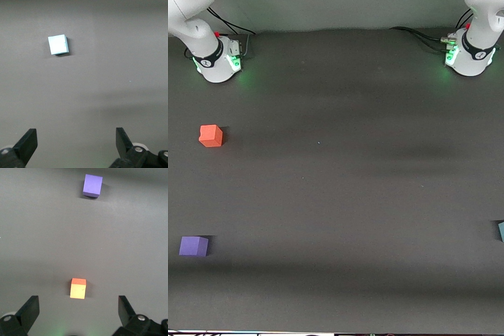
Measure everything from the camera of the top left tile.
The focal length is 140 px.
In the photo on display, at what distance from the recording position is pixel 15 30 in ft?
1.750

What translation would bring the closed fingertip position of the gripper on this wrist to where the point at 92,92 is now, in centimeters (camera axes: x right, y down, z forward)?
(4.5, -2.9, 40.9)

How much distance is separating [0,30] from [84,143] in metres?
0.585

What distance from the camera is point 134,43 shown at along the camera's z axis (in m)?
0.538

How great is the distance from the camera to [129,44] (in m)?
0.539

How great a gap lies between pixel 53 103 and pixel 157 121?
46.4cm

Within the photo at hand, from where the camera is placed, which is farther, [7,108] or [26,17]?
[7,108]

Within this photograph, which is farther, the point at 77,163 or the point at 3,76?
the point at 77,163

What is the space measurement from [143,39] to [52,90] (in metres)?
0.422

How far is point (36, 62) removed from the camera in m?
0.554

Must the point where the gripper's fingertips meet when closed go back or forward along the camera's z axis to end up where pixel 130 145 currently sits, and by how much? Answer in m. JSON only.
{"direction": "back", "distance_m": 0.050}

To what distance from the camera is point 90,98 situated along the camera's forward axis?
578mm

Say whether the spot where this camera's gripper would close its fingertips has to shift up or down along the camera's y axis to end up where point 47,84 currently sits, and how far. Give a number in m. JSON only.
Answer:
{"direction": "up", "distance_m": 0.060}

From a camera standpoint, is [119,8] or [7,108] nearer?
[119,8]

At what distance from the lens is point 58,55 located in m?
0.549

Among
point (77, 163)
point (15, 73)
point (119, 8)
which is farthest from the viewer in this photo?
point (77, 163)

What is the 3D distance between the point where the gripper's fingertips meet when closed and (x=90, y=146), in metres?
0.506

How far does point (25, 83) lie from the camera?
1.865 ft

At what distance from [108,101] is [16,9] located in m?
0.516

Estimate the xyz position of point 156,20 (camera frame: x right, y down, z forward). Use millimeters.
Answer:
(282, -248, 524)

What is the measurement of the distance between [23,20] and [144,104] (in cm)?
60.2

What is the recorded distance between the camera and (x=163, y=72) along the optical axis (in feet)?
1.827

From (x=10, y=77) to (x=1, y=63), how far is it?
0.066 metres

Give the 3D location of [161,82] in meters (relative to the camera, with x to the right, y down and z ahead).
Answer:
(0.328, -0.007, 0.564)

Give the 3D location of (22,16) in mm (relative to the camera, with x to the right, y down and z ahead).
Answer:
(-237, -263, 524)

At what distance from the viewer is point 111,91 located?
0.571 metres

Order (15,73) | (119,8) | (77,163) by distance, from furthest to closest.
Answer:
1. (77,163)
2. (15,73)
3. (119,8)
